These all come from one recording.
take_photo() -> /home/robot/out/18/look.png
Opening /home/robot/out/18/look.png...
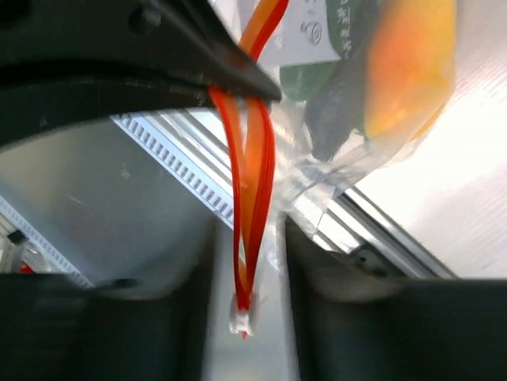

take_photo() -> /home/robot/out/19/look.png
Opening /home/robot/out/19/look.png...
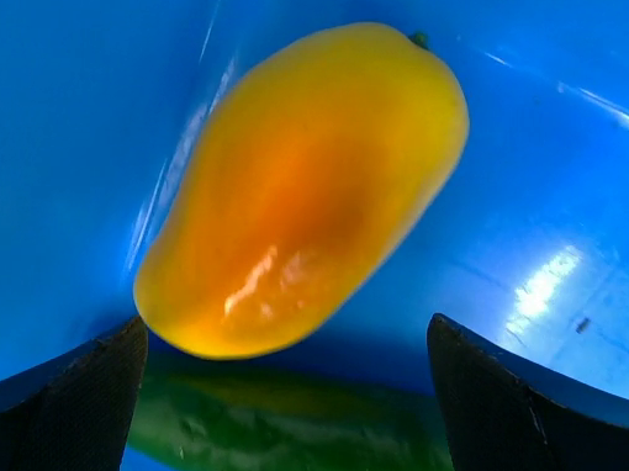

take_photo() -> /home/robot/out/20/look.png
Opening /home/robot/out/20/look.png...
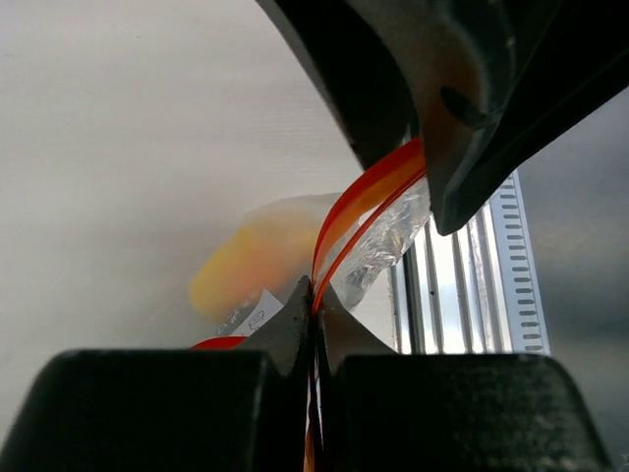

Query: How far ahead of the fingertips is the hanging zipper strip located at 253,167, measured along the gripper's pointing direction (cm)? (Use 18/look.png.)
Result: 1.3
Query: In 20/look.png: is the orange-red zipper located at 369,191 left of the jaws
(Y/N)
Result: N
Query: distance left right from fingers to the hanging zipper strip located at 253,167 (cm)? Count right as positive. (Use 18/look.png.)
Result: 0.2
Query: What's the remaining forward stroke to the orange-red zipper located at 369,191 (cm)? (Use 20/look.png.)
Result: 1.7
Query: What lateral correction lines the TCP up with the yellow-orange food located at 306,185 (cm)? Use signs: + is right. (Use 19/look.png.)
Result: 0.6
